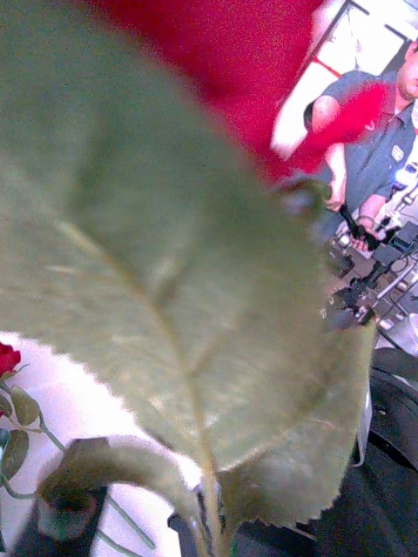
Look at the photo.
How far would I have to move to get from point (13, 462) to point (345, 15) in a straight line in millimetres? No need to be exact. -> 5703 millimetres
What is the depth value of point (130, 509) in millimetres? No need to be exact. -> 426 millimetres
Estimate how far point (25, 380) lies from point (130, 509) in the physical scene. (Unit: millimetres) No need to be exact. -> 221 millimetres
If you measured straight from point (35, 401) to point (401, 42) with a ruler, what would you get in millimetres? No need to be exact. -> 5388 millimetres
